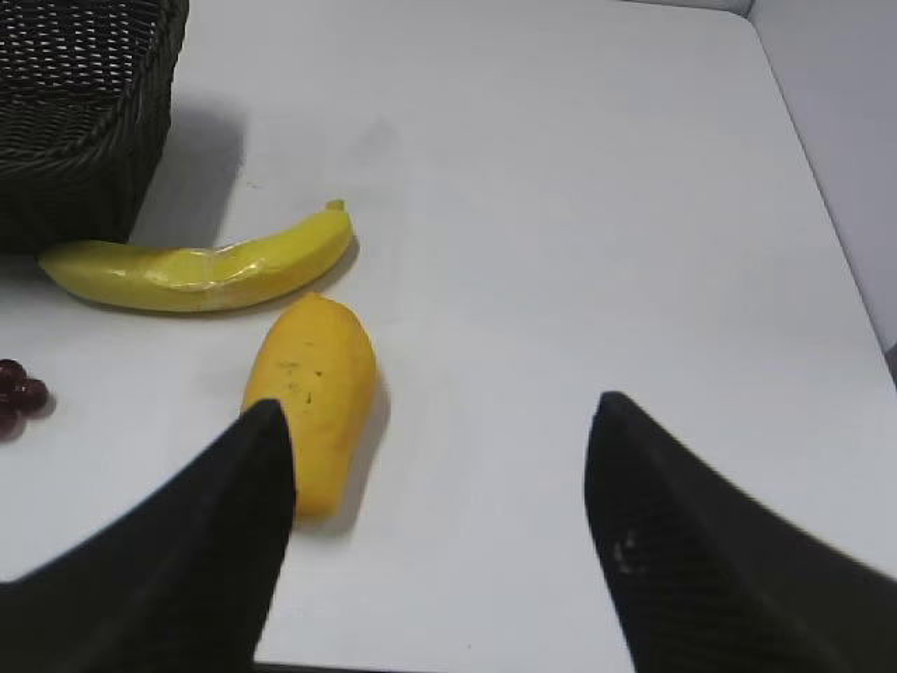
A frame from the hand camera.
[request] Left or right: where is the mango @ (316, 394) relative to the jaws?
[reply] left
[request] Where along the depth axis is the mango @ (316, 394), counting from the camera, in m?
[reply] 0.317 m
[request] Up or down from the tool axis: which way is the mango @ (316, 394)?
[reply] down
